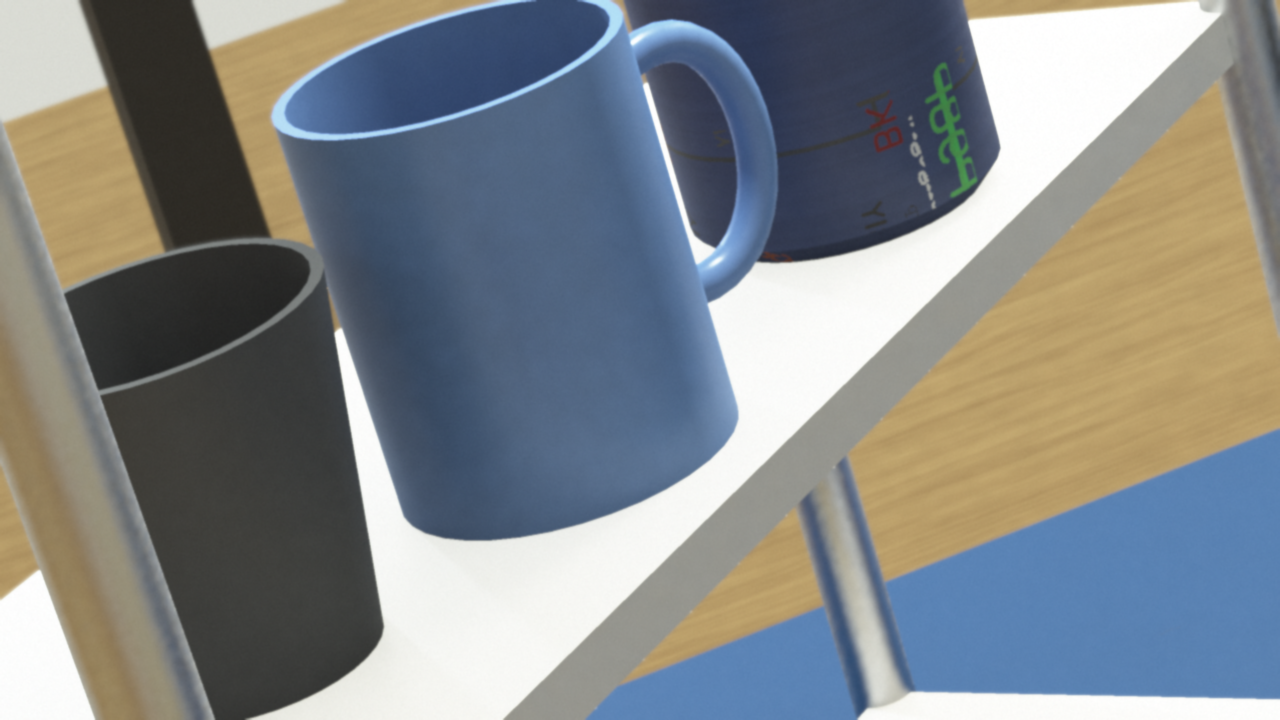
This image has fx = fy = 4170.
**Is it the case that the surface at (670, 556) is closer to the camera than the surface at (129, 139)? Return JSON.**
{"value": true}

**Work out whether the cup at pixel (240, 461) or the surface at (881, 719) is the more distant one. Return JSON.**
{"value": "surface at (881, 719)"}

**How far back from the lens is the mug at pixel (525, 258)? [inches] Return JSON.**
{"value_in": 36.7}

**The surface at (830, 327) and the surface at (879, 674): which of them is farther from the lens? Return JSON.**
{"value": "surface at (879, 674)"}

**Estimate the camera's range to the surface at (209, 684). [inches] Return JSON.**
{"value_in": 35.6}

